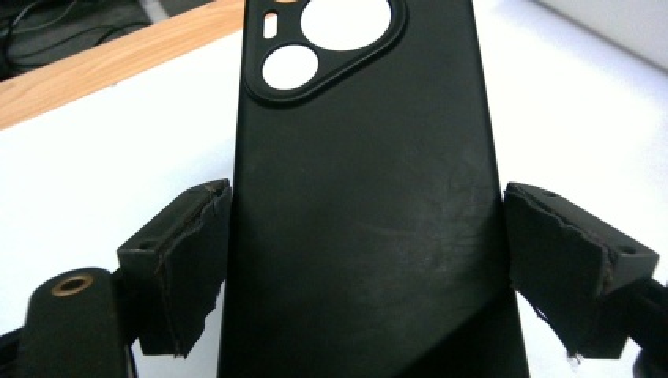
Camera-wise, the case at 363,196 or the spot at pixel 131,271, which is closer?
the spot at pixel 131,271

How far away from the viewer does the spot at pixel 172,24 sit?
35.7 cm

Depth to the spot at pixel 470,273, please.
8.5 cm

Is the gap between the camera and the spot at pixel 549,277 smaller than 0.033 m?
no

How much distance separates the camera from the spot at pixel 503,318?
8.2 cm

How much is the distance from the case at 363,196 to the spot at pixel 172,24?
36.5 cm

